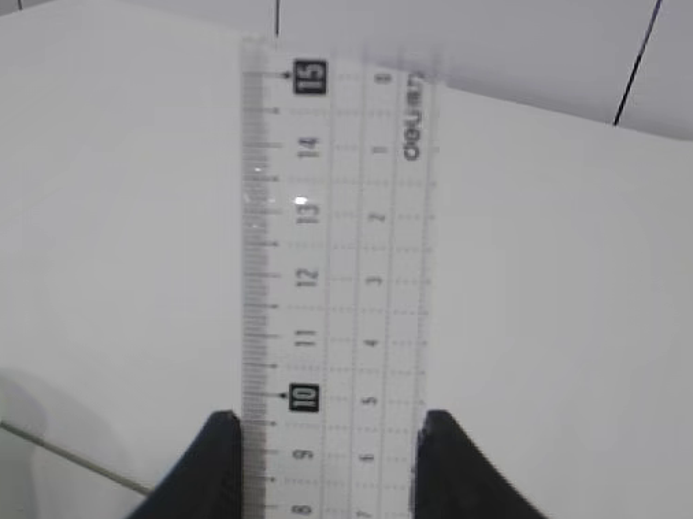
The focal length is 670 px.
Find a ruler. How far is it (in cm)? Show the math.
Position in the image: (337, 130)
Edges: (244, 342), (426, 343)
Span in the image = sqrt((426 - 244)^2 + (343 - 342)^2) = 182 px
Actual span: about 3.1 cm
Distance = focal length * actual span / span in the image = 670 * 3.1 / 182 = 11.4 cm
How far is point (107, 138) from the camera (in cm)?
57.4
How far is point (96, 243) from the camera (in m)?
0.45
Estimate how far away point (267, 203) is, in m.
0.11
